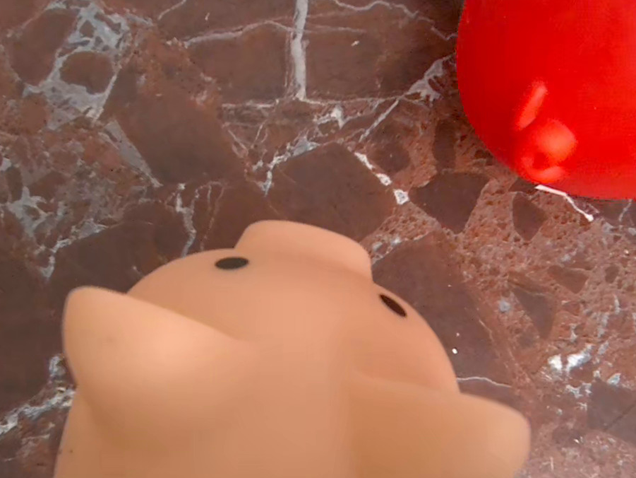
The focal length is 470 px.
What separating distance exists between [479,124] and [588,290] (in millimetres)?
89

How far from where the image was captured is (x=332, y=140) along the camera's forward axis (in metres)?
0.20

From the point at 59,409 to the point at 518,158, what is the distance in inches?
6.98

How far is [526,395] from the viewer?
192 millimetres

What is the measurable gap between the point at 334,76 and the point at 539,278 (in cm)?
11.4

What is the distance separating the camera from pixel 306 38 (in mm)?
208

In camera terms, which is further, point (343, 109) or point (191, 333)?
point (343, 109)

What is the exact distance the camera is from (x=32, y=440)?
0.16 metres

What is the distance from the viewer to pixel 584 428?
0.632 feet

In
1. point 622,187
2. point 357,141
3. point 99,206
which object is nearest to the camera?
point 622,187

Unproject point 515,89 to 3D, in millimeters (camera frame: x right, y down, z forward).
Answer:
(56, -39, 148)

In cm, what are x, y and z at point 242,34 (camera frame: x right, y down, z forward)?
(-3.2, -7.6, 20.4)

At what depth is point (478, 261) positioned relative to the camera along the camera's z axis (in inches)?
7.88

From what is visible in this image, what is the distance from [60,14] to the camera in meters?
0.19

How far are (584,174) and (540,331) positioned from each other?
0.226 feet

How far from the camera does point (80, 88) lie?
189 mm

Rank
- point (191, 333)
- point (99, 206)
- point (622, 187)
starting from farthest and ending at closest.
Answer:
point (99, 206)
point (622, 187)
point (191, 333)

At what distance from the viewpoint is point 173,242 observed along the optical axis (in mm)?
183

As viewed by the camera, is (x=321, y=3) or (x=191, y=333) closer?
(x=191, y=333)

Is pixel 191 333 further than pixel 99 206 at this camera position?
No

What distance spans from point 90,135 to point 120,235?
3.9cm

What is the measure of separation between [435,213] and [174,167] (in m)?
0.11

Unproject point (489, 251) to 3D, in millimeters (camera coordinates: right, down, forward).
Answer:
(69, 6, 202)
